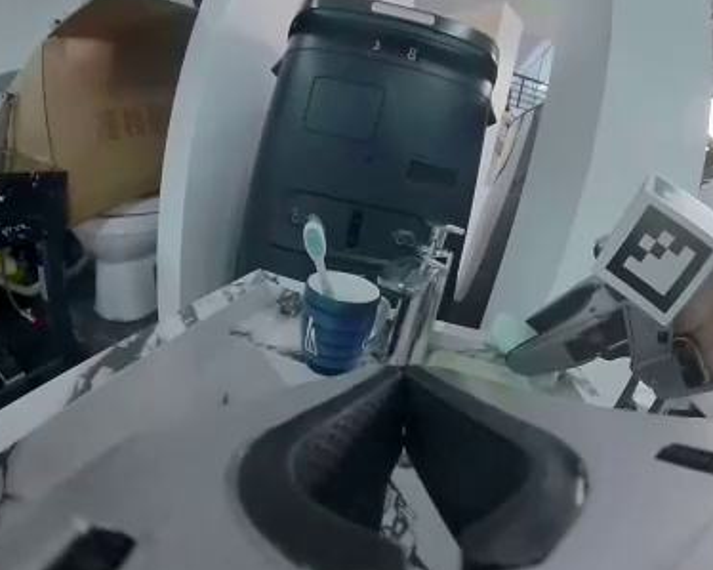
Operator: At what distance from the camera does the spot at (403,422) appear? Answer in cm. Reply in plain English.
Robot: Somewhere near 10.9 cm.
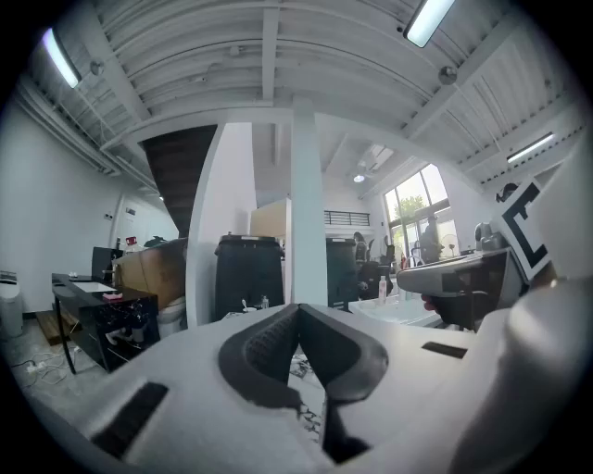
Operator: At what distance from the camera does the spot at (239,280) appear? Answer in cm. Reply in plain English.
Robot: Somewhere near 101.5 cm.
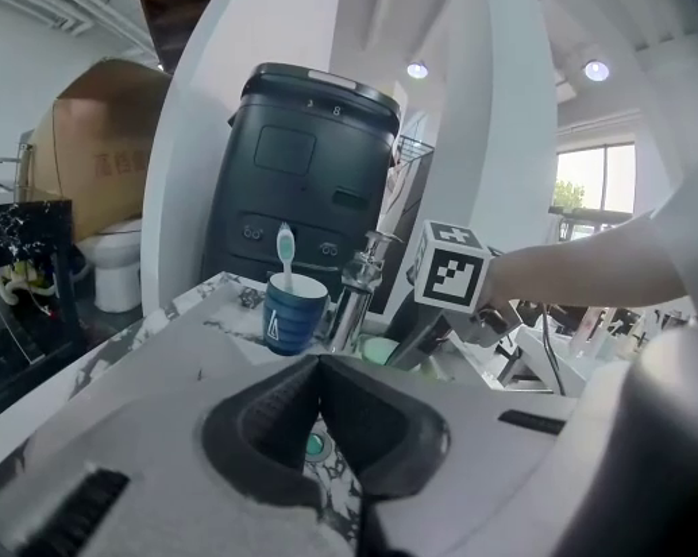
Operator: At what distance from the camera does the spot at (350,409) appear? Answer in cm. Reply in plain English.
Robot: Somewhere near 8.4 cm.
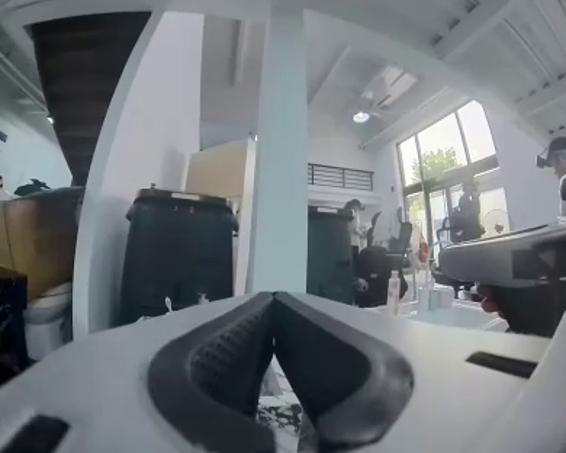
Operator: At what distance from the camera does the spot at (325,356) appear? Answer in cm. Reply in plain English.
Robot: Somewhere near 8.0 cm.
